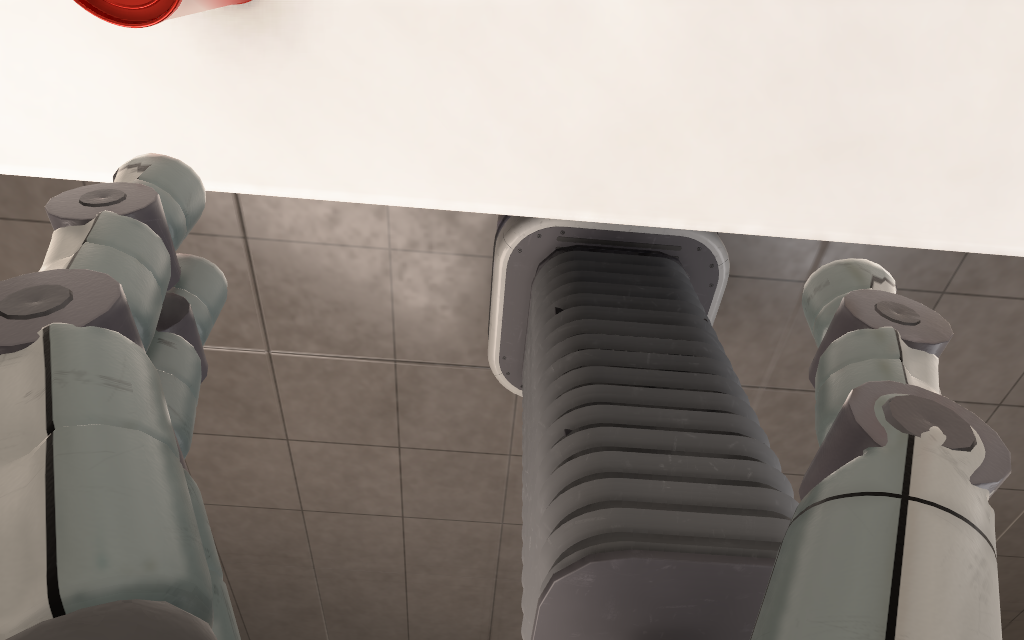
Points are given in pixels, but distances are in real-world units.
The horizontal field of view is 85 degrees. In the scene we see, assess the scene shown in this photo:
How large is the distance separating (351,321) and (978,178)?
1365 mm

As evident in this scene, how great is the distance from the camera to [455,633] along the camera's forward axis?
2.426m

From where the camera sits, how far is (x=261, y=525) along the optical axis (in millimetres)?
2024

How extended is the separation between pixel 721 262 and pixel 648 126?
82.3 cm

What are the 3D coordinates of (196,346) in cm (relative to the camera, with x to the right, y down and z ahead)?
(-6.3, 0.5, 11.3)

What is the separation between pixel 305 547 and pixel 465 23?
217.2cm

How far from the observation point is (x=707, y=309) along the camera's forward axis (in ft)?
3.831

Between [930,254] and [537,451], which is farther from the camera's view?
[930,254]

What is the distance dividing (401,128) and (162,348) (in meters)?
0.284

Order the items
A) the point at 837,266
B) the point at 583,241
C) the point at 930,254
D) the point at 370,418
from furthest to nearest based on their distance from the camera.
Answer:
the point at 370,418 > the point at 930,254 > the point at 583,241 > the point at 837,266

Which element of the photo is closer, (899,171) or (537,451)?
(899,171)

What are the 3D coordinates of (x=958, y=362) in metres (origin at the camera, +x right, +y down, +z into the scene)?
(1.229, 0.117, 1.554)

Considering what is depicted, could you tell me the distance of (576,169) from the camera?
0.368 m

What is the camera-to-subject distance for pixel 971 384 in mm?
1597

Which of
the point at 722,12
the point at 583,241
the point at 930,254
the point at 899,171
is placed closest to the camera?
the point at 722,12

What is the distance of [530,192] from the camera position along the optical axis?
377 mm

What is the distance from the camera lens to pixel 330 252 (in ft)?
4.585

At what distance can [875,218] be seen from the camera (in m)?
0.383

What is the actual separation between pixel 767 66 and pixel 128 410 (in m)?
0.368

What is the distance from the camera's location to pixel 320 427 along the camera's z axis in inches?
68.53

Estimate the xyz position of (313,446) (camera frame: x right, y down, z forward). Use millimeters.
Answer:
(-629, 401, 1789)

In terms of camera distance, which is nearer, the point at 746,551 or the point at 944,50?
the point at 944,50

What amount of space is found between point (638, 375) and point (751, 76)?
49.5 centimetres
